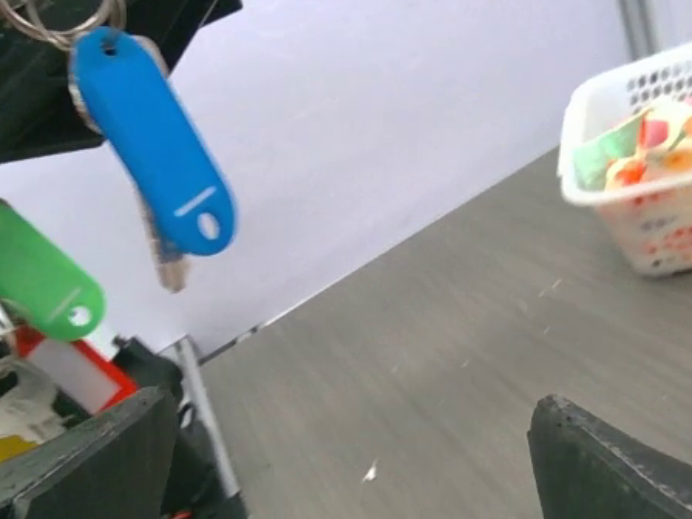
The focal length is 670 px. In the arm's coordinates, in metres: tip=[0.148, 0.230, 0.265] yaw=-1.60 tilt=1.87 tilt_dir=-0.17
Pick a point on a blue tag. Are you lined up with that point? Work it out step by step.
Blue tag: at (156, 142)
Spot straight below the gripper: (349, 408)
Gap right in the picture ≈ -0.007 m
Gap up in the picture ≈ 0.001 m
Picture right, in the arm's axes = (cos(yaw), sin(yaw)) = (cos(-1.60), sin(-1.60)) = (-0.029, -1.000)
Picture up, in the arm's axes = (-sin(yaw), cos(yaw)) = (1.000, -0.029)
Move = gap right × picture right + gap up × picture up = -0.007 × (-0.029, -1.000) + 0.001 × (1.000, -0.029) = (0.001, 0.007) m
New position = tip + move = (0.148, 0.230) + (0.001, 0.007) = (0.149, 0.237) m
Length of the move = √(0.001² + 0.007²) = 0.007 m
Lined up (within 0.02 m)? 0.007 < 0.02, so yes
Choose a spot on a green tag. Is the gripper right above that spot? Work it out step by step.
Green tag: at (25, 269)
Spot straight below the gripper: (349, 408)
Gap right in the picture ≈ -0.070 m
Gap up in the picture ≈ 0.036 m
Picture right, in the arm's axes = (cos(yaw), sin(yaw)) = (cos(-1.60), sin(-1.60)) = (-0.029, -1.000)
Picture up, in the arm's axes = (-sin(yaw), cos(yaw)) = (1.000, -0.029)
Move = gap right × picture right + gap up × picture up = -0.070 × (-0.029, -1.000) + 0.036 × (1.000, -0.029) = (0.038, 0.069) m
New position = tip + move = (0.148, 0.230) + (0.038, 0.069) = (0.186, 0.299) m
Length of the move = √(0.038² + 0.069²) = 0.079 m
Lined up (within 0.02 m)? 0.079 ≥ 0.02, so no
